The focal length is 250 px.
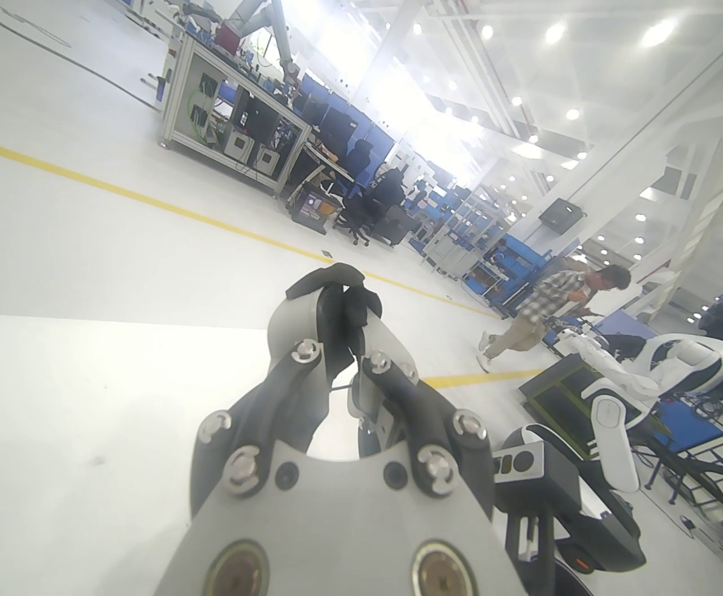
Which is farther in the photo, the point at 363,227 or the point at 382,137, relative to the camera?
the point at 382,137

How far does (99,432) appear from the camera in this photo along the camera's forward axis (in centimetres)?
26.5

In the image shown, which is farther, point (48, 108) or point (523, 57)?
point (523, 57)

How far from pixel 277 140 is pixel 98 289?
2.750 m

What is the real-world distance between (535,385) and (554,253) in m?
4.983

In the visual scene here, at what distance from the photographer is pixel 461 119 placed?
8.043 meters

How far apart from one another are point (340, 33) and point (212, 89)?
718.0cm

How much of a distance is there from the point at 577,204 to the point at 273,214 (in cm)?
727.7

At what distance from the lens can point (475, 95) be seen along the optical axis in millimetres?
7680

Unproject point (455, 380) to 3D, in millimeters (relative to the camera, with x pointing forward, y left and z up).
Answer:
(2369, -1014, -795)

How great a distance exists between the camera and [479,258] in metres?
5.982

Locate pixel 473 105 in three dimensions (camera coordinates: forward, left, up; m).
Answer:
(7.855, -3.923, 5.935)

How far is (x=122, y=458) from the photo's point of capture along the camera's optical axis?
26.0cm

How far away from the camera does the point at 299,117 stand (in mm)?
2664

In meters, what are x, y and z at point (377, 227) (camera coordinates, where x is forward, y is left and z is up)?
(4.309, -0.512, 1.173)

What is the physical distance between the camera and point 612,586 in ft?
5.258

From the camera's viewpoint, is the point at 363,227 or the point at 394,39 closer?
the point at 363,227

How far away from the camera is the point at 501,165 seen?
7.821 meters

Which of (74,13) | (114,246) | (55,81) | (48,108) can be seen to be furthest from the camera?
(74,13)

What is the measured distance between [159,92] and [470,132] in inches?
328.87

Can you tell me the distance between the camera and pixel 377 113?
8.212 m

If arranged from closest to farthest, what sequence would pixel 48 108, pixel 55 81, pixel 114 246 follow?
pixel 114 246
pixel 48 108
pixel 55 81

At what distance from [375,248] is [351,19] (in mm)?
7244
